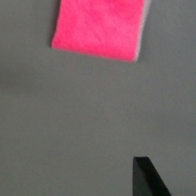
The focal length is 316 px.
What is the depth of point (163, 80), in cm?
47.1
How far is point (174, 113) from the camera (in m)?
0.485
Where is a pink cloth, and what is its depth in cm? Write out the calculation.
Pixel: (102, 15)
Edge pixels: (59, 3), (145, 19)
Span in the image = √((145 - 59)² + (19 - 3)²) = 87 px
Physical span ≈ 12.1 cm
Distance from the camera = focal length · physical span / span in the image = 316 · 12.1 / 87 = 43.9 cm
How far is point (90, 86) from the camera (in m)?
0.474
